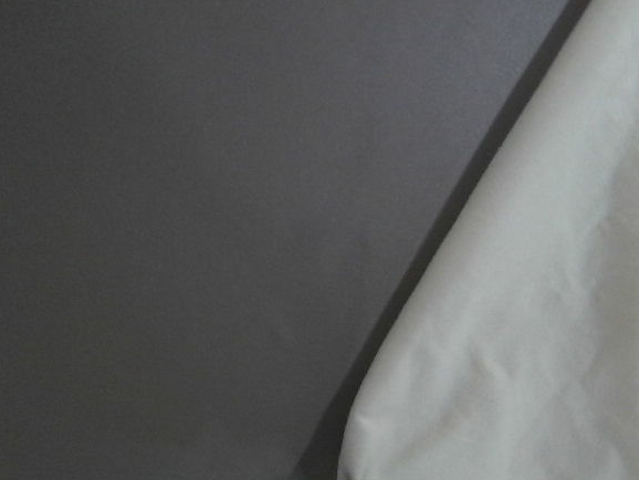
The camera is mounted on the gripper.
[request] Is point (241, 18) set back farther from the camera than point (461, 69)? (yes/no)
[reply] no
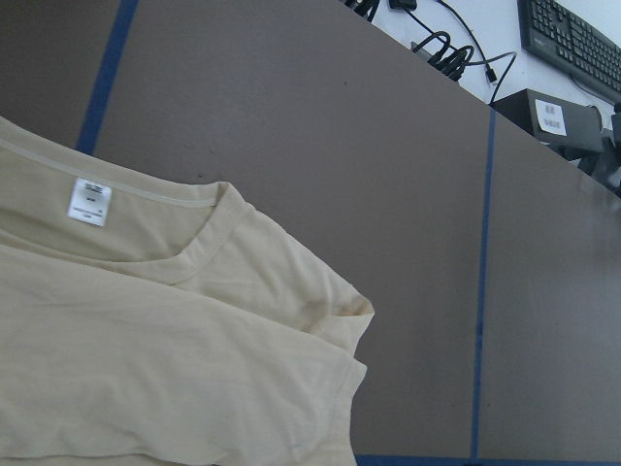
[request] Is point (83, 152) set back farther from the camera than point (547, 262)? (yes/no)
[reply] no
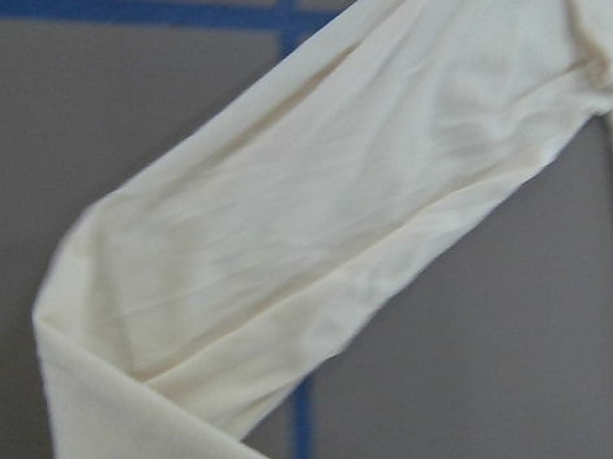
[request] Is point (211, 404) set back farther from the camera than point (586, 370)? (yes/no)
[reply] no
